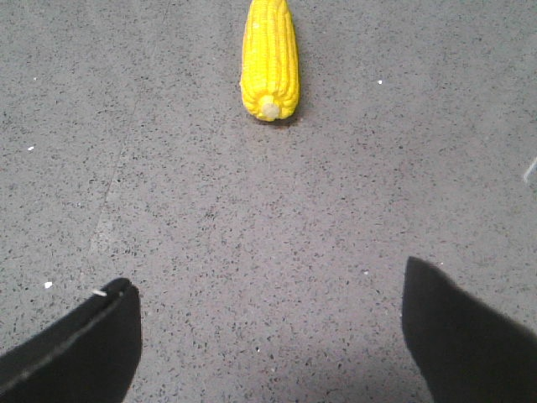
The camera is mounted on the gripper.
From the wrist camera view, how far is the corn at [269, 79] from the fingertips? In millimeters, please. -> ~252 mm.
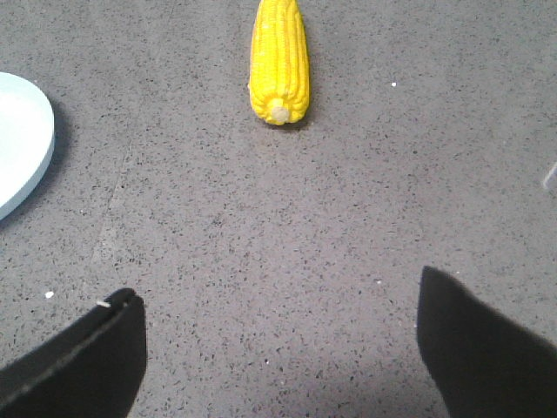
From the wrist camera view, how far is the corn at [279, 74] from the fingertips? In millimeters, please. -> ~259 mm.
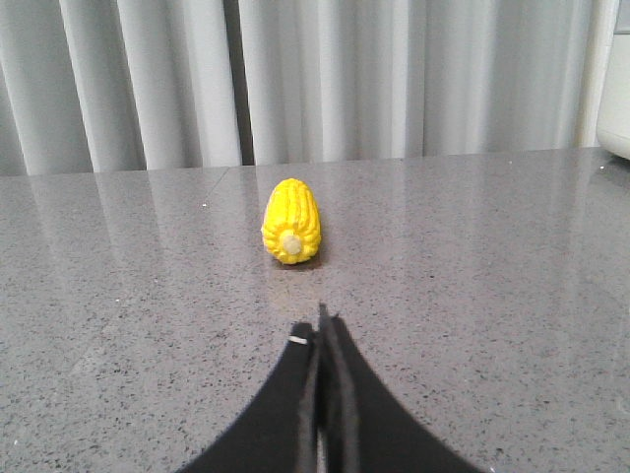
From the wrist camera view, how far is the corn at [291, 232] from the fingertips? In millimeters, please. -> ~274 mm.
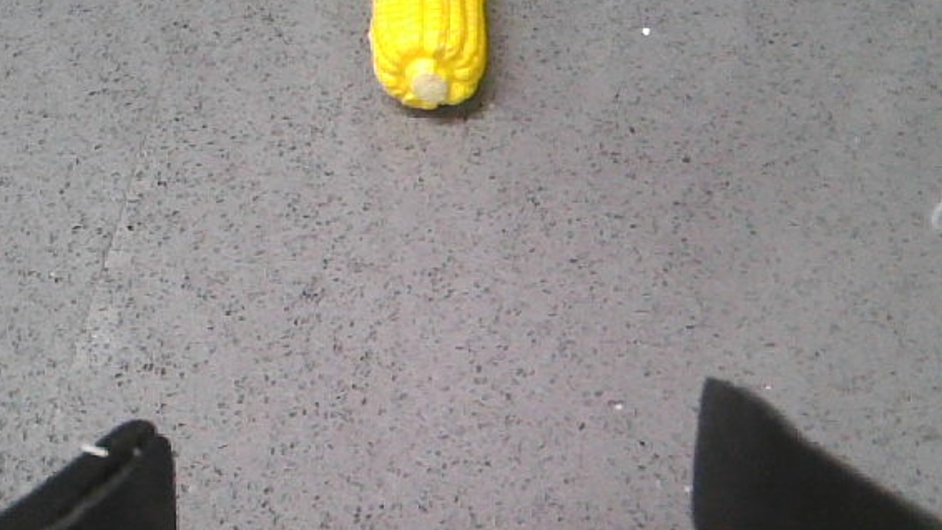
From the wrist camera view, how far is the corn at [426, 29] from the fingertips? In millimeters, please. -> ~252 mm.
